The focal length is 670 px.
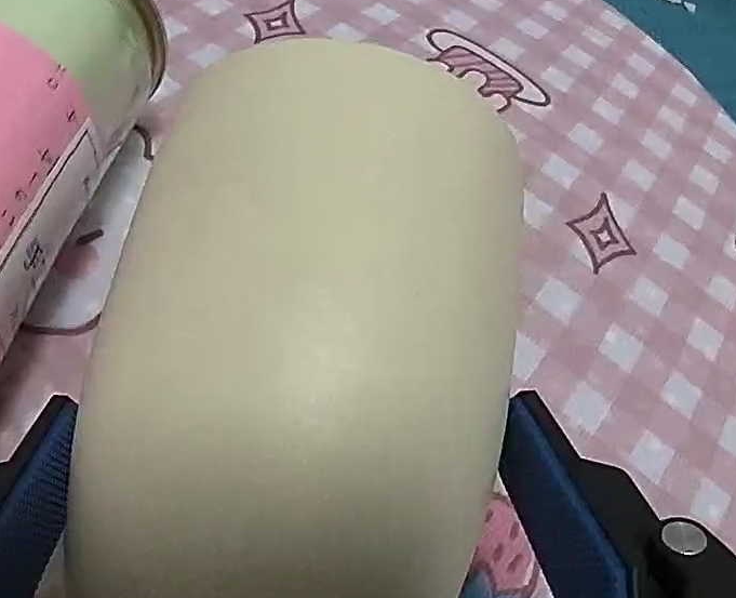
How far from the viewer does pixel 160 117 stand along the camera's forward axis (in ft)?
0.66

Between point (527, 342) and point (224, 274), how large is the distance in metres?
0.11

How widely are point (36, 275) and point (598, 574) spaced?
12.0 cm

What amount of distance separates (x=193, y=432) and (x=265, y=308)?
0.02 meters

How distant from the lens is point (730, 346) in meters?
0.19

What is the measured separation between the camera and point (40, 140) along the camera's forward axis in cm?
12.3

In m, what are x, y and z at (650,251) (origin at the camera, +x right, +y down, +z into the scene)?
(0.095, -0.014, 0.208)

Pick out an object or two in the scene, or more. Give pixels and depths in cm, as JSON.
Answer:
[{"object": "pink checked cloth", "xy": [671, 184], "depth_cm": 22.9}, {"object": "cream cup", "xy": [304, 357], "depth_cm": 8.9}]

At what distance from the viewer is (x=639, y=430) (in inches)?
6.75

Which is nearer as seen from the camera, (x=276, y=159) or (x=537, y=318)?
(x=276, y=159)

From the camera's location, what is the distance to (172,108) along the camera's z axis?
0.666ft

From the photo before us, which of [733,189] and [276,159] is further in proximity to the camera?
[733,189]

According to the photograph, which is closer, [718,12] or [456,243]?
[456,243]

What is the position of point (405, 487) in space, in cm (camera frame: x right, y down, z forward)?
(0.5, 2.6, 8.9)

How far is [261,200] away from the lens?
0.324 feet

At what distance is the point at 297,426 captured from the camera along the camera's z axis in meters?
0.09

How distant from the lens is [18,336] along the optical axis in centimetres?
15.2

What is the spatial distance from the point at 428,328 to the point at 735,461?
0.434 feet
